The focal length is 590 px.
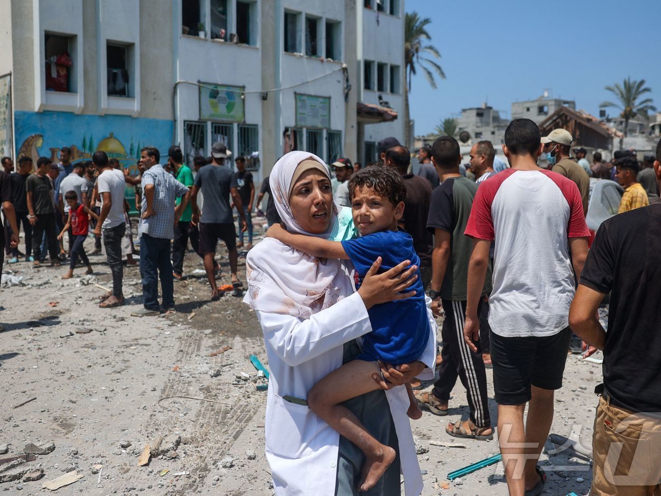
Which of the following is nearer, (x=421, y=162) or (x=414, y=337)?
(x=414, y=337)

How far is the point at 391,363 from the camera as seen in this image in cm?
209

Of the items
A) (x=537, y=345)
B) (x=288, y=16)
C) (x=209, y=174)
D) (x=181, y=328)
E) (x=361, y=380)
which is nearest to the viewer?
(x=361, y=380)

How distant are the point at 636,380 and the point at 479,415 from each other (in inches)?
86.3

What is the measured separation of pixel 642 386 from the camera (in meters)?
2.19

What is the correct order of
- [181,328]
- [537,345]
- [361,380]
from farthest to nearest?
[181,328]
[537,345]
[361,380]

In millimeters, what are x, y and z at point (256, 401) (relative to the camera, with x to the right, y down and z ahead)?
(-640, 1321, 5114)

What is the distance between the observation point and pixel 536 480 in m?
3.57

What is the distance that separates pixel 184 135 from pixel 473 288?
1653cm

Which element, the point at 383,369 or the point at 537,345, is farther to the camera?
the point at 537,345

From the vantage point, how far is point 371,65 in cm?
2649

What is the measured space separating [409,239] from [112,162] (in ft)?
38.6

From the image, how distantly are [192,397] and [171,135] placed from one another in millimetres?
14555

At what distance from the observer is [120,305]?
8351 mm

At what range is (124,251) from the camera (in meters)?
12.8

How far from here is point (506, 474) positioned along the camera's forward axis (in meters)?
3.11

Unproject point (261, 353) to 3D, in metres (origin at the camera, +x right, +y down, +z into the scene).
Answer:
(-0.74, 1.14, 6.41)

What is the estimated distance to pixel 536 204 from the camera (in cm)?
321

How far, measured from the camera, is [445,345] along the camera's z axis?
14.9 feet

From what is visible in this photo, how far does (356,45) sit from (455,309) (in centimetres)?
2194

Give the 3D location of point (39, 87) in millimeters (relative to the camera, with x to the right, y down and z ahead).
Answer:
(-7679, -4214, 15575)

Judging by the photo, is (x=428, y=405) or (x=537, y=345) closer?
(x=537, y=345)

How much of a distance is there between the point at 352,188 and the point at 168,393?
365 cm
